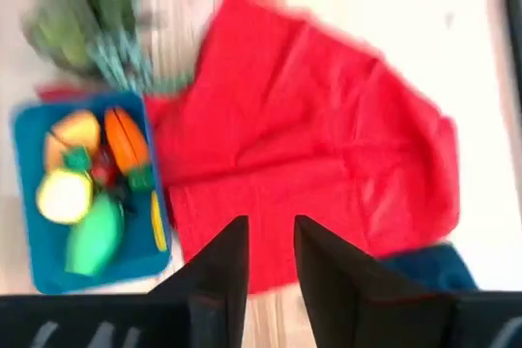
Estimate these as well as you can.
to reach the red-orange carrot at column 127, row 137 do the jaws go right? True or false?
False

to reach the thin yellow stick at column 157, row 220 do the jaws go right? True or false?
False

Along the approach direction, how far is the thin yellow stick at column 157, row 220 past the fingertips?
Around 19.3 cm to go.

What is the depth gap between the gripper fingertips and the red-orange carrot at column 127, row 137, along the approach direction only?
Roughly 23.2 cm ahead of the tips.

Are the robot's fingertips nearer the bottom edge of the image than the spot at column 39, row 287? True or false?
False.

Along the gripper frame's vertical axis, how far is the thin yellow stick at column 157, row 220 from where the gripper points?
Move the gripper 10.4 cm down.

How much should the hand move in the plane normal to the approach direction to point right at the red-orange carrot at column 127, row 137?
It's 13.8 cm left and 2.6 cm down in the gripper's frame.

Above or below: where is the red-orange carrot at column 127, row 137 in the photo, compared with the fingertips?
The red-orange carrot at column 127, row 137 appears above the fingertips in the photo.

